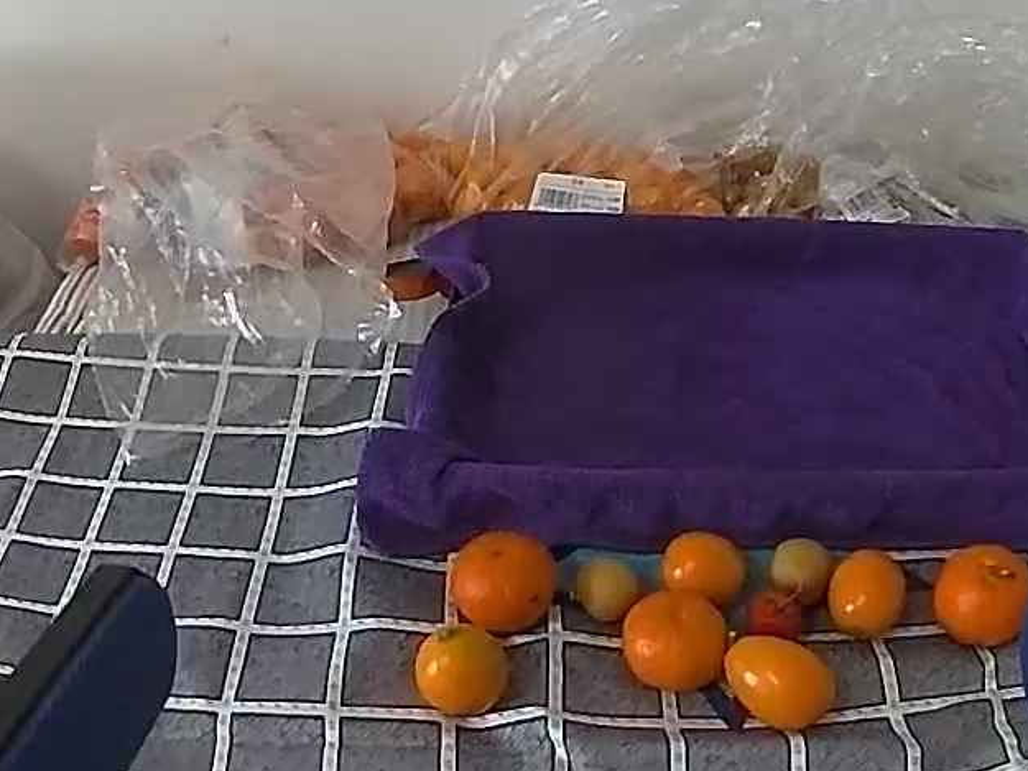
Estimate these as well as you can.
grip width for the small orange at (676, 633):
3.8 cm
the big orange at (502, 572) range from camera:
37.3 cm
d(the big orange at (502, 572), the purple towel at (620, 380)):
15.1 cm
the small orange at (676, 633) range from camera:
35.3 cm
